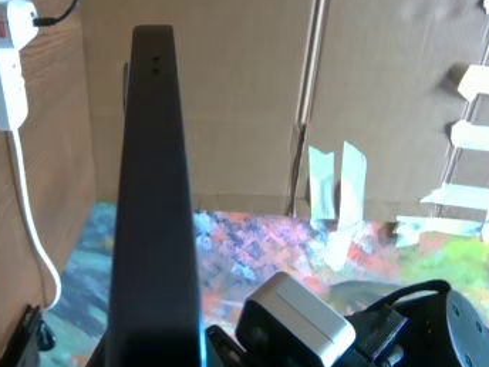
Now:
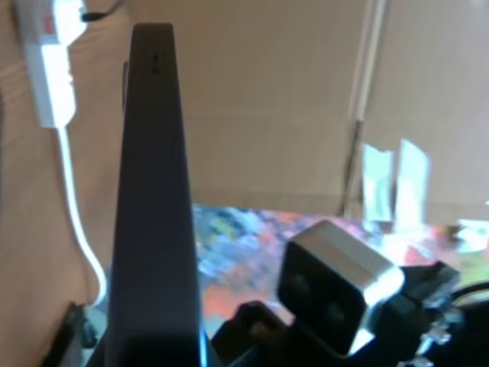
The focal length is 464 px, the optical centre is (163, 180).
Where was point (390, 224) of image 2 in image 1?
[334, 221]
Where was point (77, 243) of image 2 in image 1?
[33, 246]
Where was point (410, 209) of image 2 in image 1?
[352, 207]
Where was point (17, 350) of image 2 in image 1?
out of view
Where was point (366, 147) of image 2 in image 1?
[310, 149]
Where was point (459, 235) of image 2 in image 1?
[397, 231]
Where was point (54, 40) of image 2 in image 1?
[8, 44]
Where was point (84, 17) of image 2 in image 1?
[36, 22]
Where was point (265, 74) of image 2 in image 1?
[215, 79]
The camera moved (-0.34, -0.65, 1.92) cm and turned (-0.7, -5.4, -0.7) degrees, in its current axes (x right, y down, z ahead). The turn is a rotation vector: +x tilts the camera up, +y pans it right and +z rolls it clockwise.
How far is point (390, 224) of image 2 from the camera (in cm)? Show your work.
Match in image 1: (334, 221)
Lens distortion: small
Corrected for the turn = (334, 221) rotated by (0.7, 5.4, 0.7) degrees = (385, 219)
Disparity in x = 385 - 390 = -5 px, too small to triangulate
Depth by eye ≈ 96.3 cm
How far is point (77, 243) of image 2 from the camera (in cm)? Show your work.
Match in image 1: (33, 246)
Lens distortion: small
Corrected for the turn = (33, 246) rotated by (0.7, 5.4, 0.7) degrees = (79, 238)
Disparity in y = 238 - 243 = -5 px, too small to triangulate
Depth by eye ≈ 69.6 cm
